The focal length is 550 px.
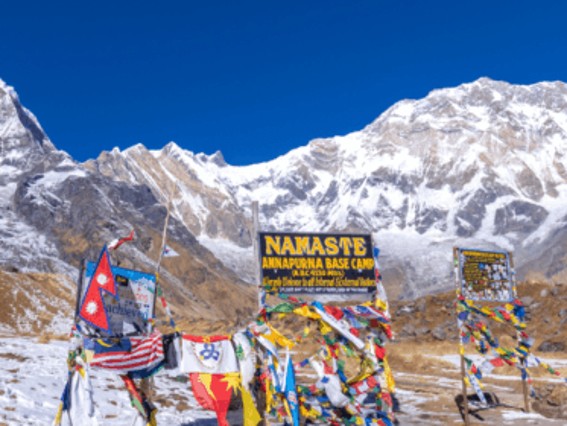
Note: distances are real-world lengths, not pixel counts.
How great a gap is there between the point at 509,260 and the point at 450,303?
37514 mm

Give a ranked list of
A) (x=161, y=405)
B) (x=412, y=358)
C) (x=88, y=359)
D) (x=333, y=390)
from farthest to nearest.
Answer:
(x=412, y=358)
(x=161, y=405)
(x=333, y=390)
(x=88, y=359)

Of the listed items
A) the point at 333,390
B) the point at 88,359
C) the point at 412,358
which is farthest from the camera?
the point at 412,358

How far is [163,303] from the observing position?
479 inches

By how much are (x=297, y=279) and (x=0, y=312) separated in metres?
45.3

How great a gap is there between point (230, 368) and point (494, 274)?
9.52m

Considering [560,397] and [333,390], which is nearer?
[333,390]

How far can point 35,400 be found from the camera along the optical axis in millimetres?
14786

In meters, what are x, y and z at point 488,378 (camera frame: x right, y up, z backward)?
(9.40, -7.95, -28.65)

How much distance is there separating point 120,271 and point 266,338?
12.0ft

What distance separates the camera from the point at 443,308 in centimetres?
5361

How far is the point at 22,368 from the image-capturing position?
62.5 feet

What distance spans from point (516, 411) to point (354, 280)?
6.82 meters

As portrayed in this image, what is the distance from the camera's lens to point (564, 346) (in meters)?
38.9

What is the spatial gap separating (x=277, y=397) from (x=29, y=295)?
5051 centimetres

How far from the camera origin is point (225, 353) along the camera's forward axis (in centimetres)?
1220

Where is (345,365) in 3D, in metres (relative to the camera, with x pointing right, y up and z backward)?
(1.46, -3.87, -14.37)

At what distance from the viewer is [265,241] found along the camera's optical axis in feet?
49.3

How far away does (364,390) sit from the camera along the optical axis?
1381 centimetres

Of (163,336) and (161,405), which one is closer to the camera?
(163,336)

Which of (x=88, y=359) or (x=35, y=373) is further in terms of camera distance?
(x=35, y=373)

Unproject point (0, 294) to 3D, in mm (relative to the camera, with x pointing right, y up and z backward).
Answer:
(-29111, -8477, -52369)

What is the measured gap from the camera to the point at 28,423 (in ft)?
41.2
